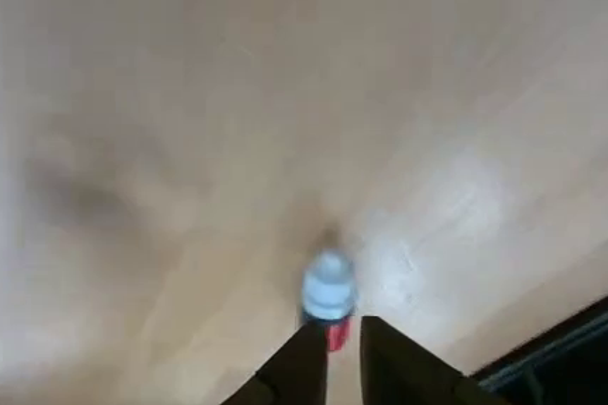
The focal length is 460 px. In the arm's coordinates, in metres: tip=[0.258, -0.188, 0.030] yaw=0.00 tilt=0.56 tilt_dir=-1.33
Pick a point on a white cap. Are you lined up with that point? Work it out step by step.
White cap: at (327, 288)
Where the gripper would land: (313, 214)
Offset right in the image ≈ 0.004 m
Offset up in the image ≈ -0.025 m
Image right, in the arm's axes = (cos(yaw), sin(yaw)) = (cos(0.00), sin(0.00)) = (1.000, 0.000)
Image up, in the arm's axes = (-sin(yaw), cos(yaw)) = (0.000, 1.000)
Move = offset right × image right + offset up × image up = 0.004 × (1.000, 0.000) + (-0.025) × (0.000, 1.000) = (0.004, -0.025) m
New position = tip + move = (0.258, -0.188) + (0.004, -0.025) = (0.262, -0.213) m
Length of the move = √(0.004² + (-0.025)²) = 0.025 m
Lined up (within 0.02 m)? 0.025 ≥ 0.02, so no
